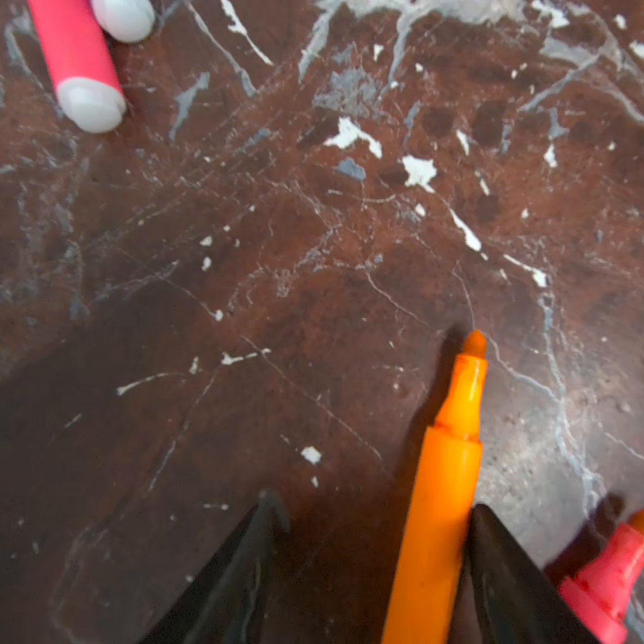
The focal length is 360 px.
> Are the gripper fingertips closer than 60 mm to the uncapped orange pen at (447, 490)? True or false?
true
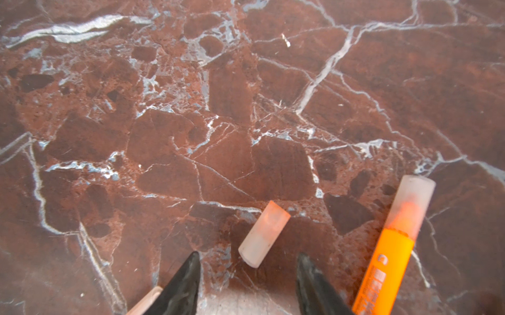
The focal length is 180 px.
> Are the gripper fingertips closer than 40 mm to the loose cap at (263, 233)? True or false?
true
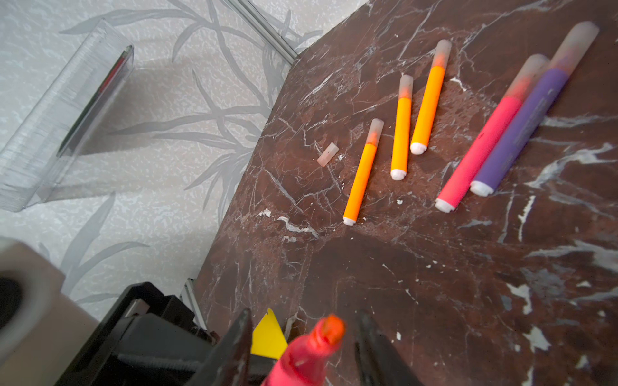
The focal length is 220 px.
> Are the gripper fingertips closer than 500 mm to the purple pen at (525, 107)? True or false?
true
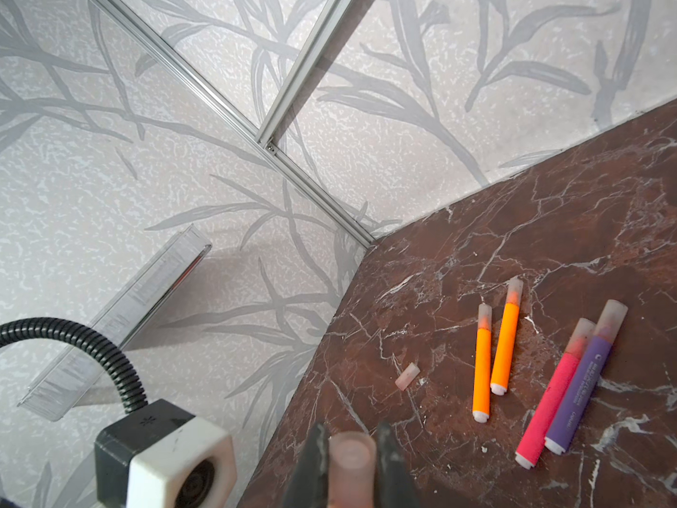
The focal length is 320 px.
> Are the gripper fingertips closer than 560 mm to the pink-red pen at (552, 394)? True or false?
true
